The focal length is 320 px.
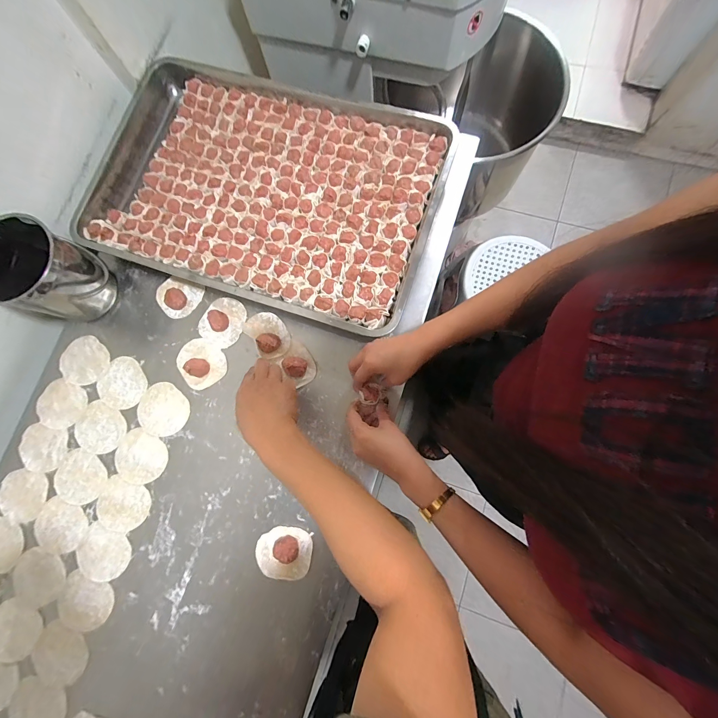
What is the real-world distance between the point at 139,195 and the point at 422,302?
1.737 ft

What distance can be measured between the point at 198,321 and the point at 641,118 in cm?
180.4

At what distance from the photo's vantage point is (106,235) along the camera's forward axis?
0.545m

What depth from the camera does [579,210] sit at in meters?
1.321

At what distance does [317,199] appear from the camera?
1.765 ft

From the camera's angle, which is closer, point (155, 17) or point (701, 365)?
point (701, 365)

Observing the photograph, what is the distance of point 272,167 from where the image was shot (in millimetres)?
559

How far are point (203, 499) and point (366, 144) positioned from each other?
643 millimetres

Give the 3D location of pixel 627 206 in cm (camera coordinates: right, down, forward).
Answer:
(107.4, -61.0, 126.8)

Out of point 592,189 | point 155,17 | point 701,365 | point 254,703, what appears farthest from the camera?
point 592,189

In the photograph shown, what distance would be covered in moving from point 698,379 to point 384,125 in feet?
1.937

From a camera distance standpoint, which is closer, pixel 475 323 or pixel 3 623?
pixel 475 323

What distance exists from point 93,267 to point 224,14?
2.085 ft

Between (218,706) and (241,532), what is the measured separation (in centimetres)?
23.2

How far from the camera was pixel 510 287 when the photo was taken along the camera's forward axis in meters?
0.364

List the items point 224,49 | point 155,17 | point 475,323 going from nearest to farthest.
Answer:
point 475,323
point 155,17
point 224,49

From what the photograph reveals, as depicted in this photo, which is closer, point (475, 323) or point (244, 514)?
point (475, 323)

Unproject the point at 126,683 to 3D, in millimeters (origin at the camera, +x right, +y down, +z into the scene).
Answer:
(-332, 463, 452)

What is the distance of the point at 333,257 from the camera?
20.55 inches

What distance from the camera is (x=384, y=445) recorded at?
42.2 cm

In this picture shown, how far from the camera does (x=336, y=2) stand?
59.0cm

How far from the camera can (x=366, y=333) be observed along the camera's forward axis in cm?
47.7

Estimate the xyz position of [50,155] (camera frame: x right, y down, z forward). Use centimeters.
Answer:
(-50.4, -33.3, 51.8)
